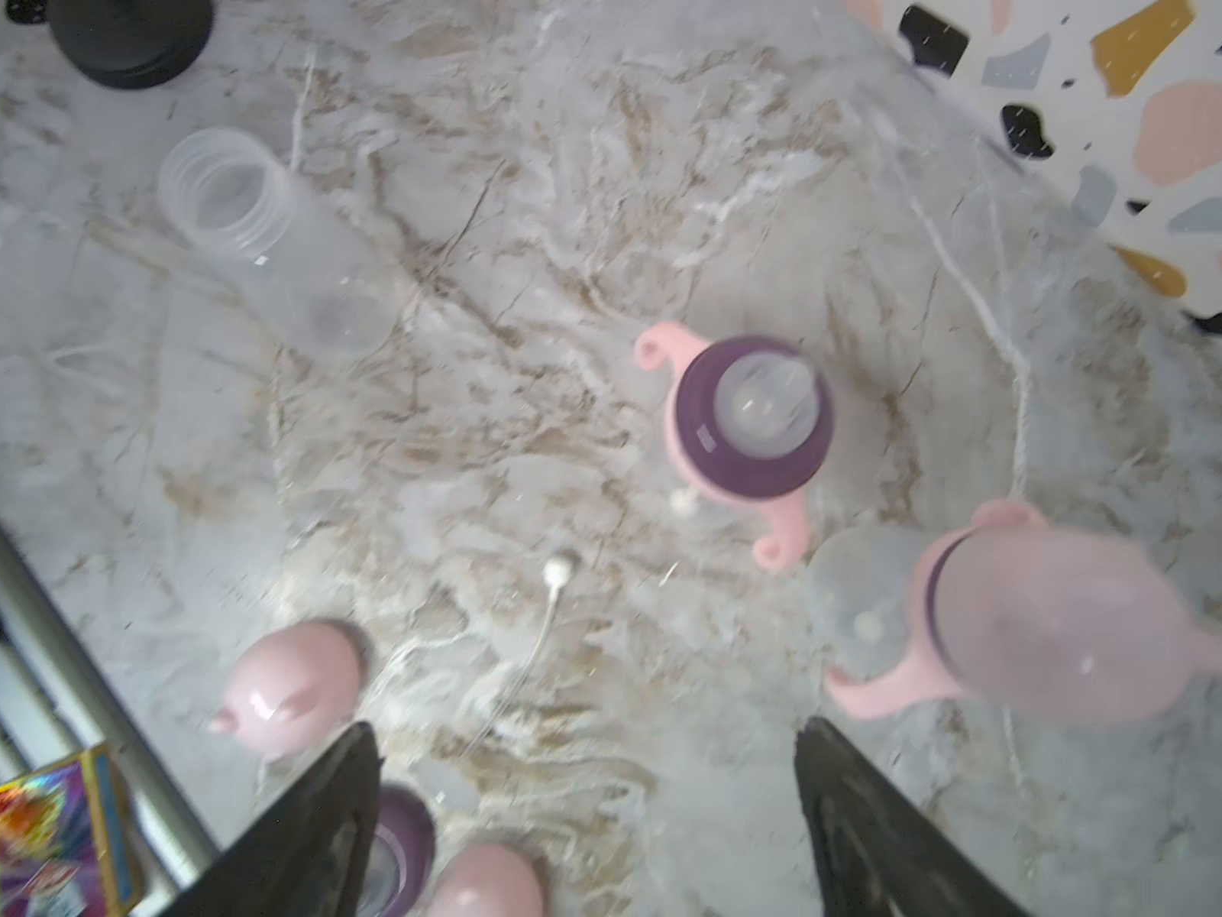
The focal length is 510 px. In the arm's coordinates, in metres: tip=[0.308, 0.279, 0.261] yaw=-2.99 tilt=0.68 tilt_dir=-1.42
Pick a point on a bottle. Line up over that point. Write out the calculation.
Bottle: pixel (238, 205)
Where the gripper would land: (593, 626)
Gap right in the picture ≈ -0.170 m
Gap up in the picture ≈ 0.188 m
Picture right, in the arm's axes = (cos(yaw), sin(yaw)) = (cos(-2.99), sin(-2.99)) = (-0.989, -0.151)
Picture up, in the arm's axes = (-sin(yaw), cos(yaw)) = (0.151, -0.989)
Move = gap right · picture right + gap up · picture up = -0.170 · (-0.989, -0.151) + 0.188 · (0.151, -0.989) = (0.197, -0.160) m
New position = tip + move = (0.308, 0.279) + (0.197, -0.160) = (0.505, 0.119) m
Distance to move = √(0.197² + (-0.160)²) = 0.254 m
Lined up already (within 0.02 m)? 0.254 ≥ 0.02, so no
